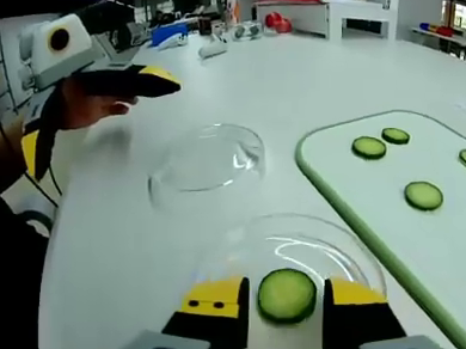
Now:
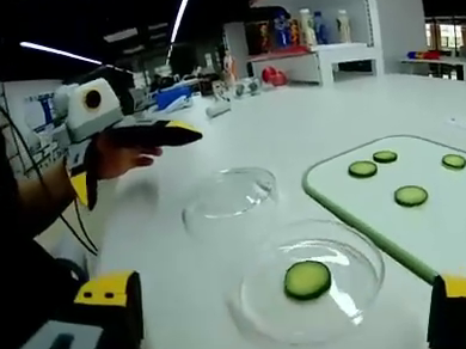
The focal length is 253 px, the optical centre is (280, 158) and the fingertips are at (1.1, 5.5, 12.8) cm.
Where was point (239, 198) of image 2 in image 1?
[219, 165]
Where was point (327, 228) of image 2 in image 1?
[320, 223]
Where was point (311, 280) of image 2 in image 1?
[292, 297]
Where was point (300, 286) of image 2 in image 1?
[278, 303]
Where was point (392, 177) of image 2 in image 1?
[402, 165]
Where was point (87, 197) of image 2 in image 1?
[35, 164]
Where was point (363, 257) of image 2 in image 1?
[359, 272]
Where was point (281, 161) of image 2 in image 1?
[273, 121]
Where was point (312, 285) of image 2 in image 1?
[292, 304]
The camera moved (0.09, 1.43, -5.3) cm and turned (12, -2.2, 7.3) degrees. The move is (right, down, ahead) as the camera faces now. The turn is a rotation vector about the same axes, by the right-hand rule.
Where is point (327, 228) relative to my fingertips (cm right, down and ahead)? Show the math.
Match in image 1: (320, 223)
Lens distortion: small
With the camera's turn undone = (320, 223) rotated by (-12, 2.2, -7.3) degrees = (346, 277)
Disparity in y = 277 - 228 = 49 px
Pixels from centre = 277 - 158 = 119 px
Depth = (focal length * move down - pixels from centre * move ahead) / disparity = (253 * 1.43 - 119 * (-5.3)) / 49 = (361.79 - (-630.7)) / 49 = 992.49 / 49 = 20.3 cm
Right of the camera ~ 4.0 cm
Down from the camera ~ 5.9 cm
Offset = (right, down, depth) - fingertips = (4.0, 5.9, 20.3) - (1.1, 5.5, 12.8) = (2.9, 0.4, 7.5) cm
Is that point where the fingertips would close? no
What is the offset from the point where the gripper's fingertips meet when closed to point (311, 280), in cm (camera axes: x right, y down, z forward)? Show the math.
Match in image 1: (292, 297)
Lens distortion: noticeable, but triangulation still works here
With the camera's turn undone = (292, 297) rotated by (-12, 2.2, -7.3) degrees = (329, 373)
Disparity in y = 373 - 280 = 93 px
Pixels from centre = 373 - 158 = 215 px
Depth = (focal length * move down - pixels from centre * move ahead) / disparity = (253 * 1.43 - 215 * (-5.3)) / 93 = (361.79 - (-1139.5)) / 93 = 1501.29 / 93 = 16.1 cm
Right of the camera ~ 2.1 cm
Down from the camera ~ 8.5 cm
Offset = (right, down, depth) - fingertips = (2.1, 8.5, 16.1) - (1.1, 5.5, 12.8) = (1.0, 3.0, 3.3) cm
Is that point where the fingertips would close? no
